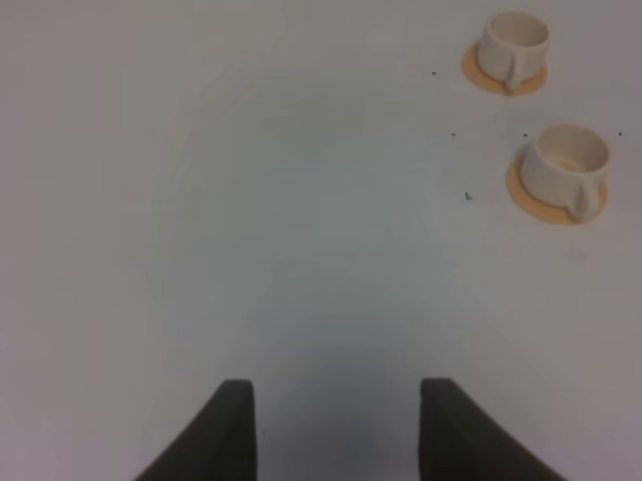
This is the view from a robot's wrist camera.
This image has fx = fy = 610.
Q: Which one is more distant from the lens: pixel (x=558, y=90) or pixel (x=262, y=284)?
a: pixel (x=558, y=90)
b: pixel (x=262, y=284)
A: a
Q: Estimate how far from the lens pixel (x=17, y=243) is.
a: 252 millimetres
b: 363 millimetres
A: b
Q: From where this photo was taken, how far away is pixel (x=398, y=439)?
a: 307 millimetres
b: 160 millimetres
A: a
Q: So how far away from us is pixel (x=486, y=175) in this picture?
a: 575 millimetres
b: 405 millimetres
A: b
